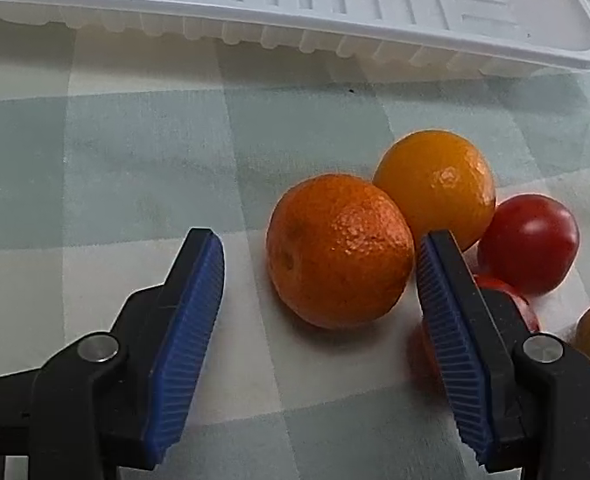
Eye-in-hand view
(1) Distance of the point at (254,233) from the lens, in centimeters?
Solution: 15.8 centimeters.
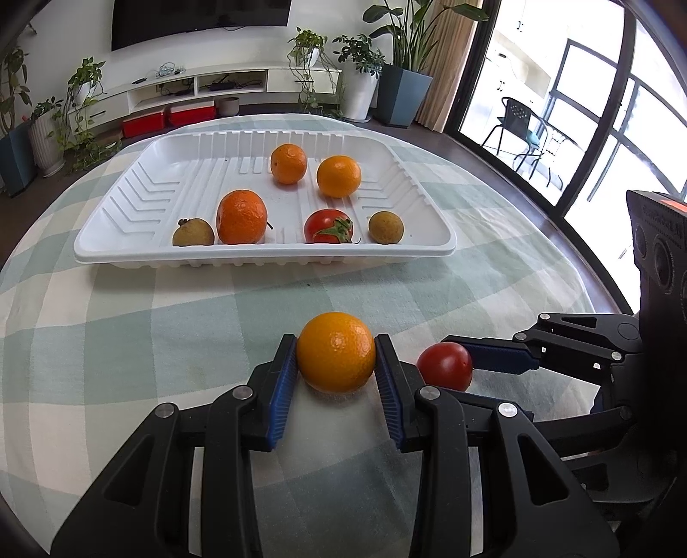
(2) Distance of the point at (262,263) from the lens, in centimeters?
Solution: 16.7 centimeters.
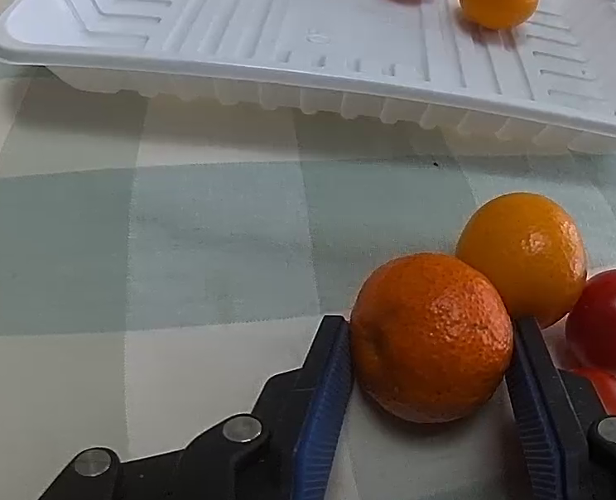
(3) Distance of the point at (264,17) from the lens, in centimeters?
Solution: 21.1 centimeters.
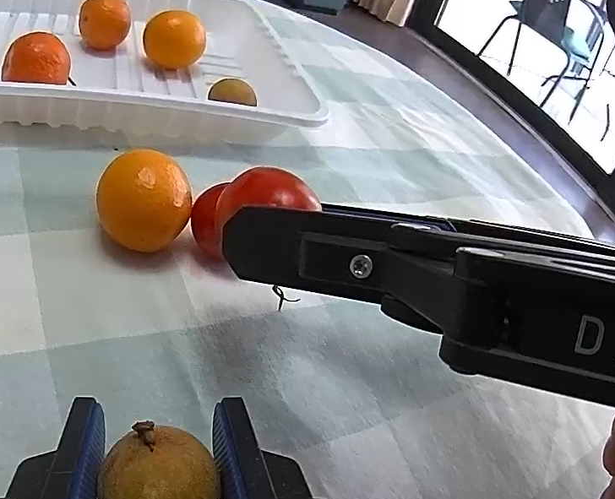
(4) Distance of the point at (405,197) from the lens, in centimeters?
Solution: 29.1 centimeters.
